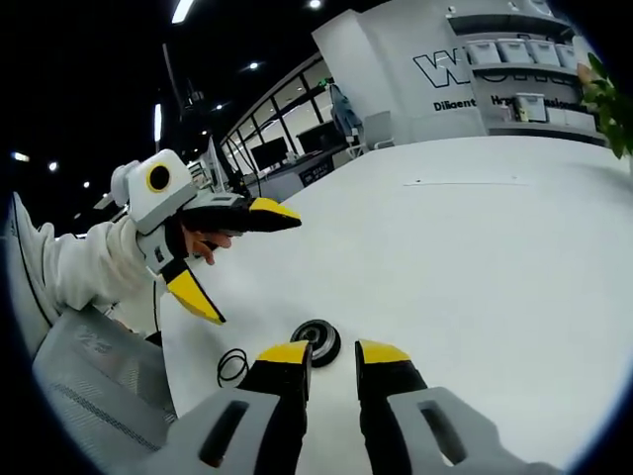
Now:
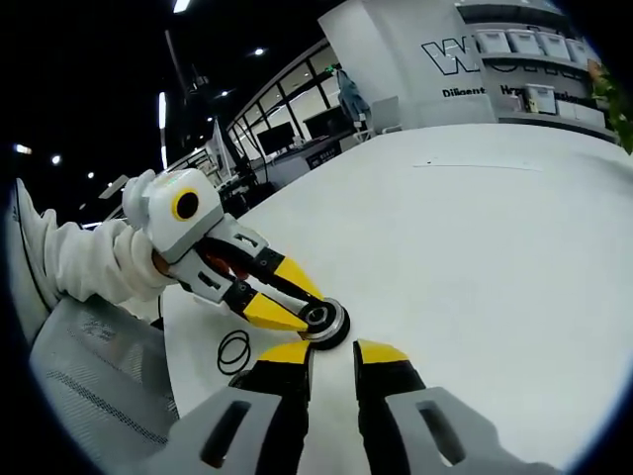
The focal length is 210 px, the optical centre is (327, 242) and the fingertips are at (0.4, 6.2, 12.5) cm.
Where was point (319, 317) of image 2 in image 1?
[312, 337]
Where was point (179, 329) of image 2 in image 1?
[177, 344]
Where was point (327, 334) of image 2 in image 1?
[320, 353]
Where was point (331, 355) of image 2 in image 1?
[324, 372]
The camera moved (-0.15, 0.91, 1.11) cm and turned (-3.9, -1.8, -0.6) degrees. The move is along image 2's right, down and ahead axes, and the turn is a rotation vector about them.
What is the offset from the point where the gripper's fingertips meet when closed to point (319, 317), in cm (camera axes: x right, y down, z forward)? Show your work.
In image 1: (312, 337)
Lens distortion: small
Without the rotation = (312, 337) rotated by (3.9, 1.8, 0.6) degrees = (318, 320)
Disparity in y = 320 - 317 = 3 px, too small to triangulate
Depth ≈ 15.7 cm
Right of the camera ≈ -0.6 cm
Down from the camera ≈ 5.8 cm
Offset = (right, down, depth) - fingertips = (-0.6, 5.8, 15.7) - (0.4, 6.2, 12.5) = (-1.0, -0.4, 3.2) cm
Between the fingers? no
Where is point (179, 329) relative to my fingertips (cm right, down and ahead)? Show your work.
In image 1: (177, 344)
Lens distortion: too large to triangulate
Depth ≈ 24.4 cm
Right of the camera ≈ -22.8 cm
Down from the camera ≈ 13.3 cm
Offset = (right, down, depth) - fingertips = (-22.8, 13.3, 24.4) - (0.4, 6.2, 12.5) = (-23.2, 7.1, 11.9) cm
Between the fingers? no
